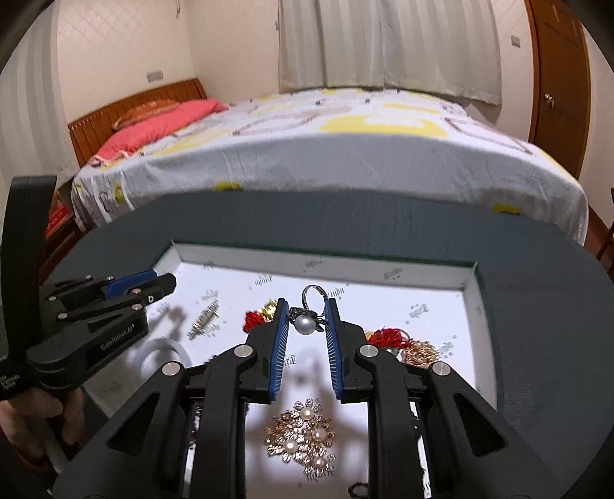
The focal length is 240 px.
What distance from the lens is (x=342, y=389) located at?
6.4cm

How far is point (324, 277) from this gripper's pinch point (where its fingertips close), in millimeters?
95

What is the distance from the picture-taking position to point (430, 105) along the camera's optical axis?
0.782m

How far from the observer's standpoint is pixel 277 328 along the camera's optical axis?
95 millimetres

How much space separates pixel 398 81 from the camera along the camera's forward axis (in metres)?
1.246

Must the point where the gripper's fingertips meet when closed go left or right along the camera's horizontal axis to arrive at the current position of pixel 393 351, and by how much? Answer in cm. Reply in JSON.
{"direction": "right", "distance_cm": 6.3}

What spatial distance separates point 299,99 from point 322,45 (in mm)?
660

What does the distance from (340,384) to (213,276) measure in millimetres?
215

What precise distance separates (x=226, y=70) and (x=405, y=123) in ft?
6.334

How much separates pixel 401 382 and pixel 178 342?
0.201 metres

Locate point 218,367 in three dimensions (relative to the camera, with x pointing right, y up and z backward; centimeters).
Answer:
(-3.0, -4.0, -6.8)

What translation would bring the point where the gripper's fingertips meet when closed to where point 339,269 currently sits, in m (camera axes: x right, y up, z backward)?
(0.028, 0.017, -0.084)

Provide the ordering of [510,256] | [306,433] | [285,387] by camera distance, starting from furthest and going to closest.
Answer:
[510,256]
[285,387]
[306,433]

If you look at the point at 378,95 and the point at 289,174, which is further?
the point at 378,95

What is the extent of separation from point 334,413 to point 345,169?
1.215 ft

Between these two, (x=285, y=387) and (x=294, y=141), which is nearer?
(x=285, y=387)

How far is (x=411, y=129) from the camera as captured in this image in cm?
37.4

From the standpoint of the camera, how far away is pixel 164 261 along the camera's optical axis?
0.806ft

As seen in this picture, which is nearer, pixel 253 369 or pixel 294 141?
pixel 253 369

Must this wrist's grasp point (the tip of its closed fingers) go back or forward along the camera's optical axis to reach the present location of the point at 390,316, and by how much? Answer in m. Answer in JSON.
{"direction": "forward", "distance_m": 0.055}

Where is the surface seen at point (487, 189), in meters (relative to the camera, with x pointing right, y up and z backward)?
(0.320, 0.103, -0.319)

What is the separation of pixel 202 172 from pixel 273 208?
0.257m

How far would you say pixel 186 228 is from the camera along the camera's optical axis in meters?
0.363

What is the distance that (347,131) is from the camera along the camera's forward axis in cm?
38.6

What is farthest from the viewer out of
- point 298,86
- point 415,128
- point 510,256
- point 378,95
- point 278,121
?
point 298,86

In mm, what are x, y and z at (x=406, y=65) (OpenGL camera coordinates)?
(674, 1230, -1131)

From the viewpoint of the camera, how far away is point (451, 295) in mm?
186
